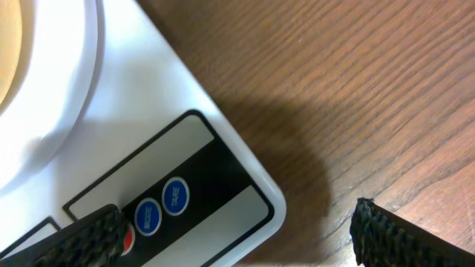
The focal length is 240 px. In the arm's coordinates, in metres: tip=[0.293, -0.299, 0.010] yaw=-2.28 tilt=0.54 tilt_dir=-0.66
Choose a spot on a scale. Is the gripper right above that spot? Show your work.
Scale: pixel (222, 170)
Going straight down, the gripper lands at: (236, 217)
Error right in the image ≈ -0.006 m
Error up in the image ≈ 0.019 m
Image right, in the arm's axes = (cos(yaw), sin(yaw)) = (cos(-2.28), sin(-2.28)) = (-0.651, -0.759)
Image up, in the arm's axes = (-sin(yaw), cos(yaw)) = (0.759, -0.651)
Move = error right × image right + error up × image up = -0.006 × (-0.651, -0.759) + 0.019 × (0.759, -0.651) = (0.018, -0.008) m
New position = tip + move = (0.293, -0.299) + (0.018, -0.008) = (0.311, -0.307) m
Distance to move = √(0.018² + (-0.008)²) = 0.01970 m
Lined up (within 0.02 m)? 0.01970 < 0.02, so yes
